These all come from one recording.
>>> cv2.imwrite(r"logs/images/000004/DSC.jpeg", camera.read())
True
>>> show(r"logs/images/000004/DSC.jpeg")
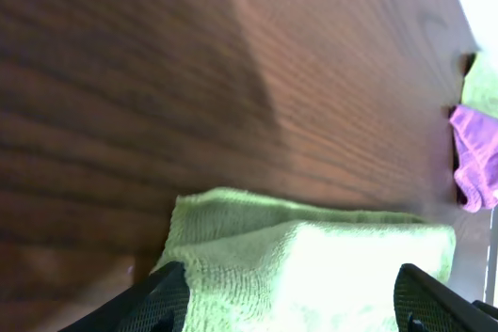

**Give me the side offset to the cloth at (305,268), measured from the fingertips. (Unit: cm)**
0.9 cm right.

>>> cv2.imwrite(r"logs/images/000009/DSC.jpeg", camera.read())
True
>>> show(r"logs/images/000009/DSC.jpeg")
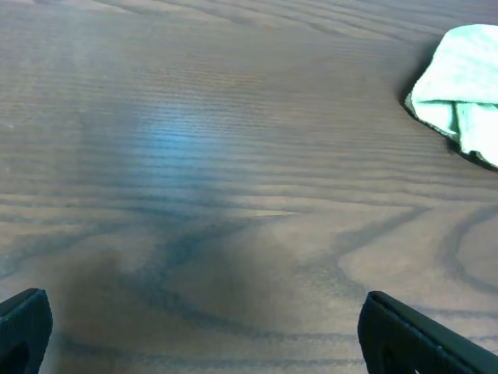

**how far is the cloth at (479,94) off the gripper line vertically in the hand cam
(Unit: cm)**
1.9 cm up.

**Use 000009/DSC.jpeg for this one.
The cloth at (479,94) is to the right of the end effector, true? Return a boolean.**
True

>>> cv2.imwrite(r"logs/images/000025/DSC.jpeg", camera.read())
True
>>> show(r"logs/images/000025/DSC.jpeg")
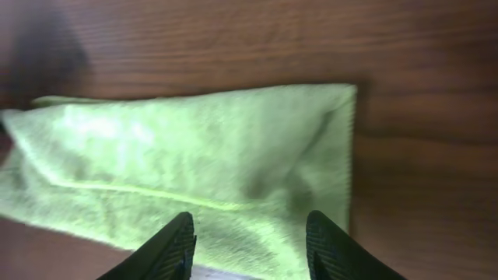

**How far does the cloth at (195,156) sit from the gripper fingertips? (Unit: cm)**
8.5 cm.

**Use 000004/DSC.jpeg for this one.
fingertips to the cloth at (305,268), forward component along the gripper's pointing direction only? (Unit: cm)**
4.4 cm.

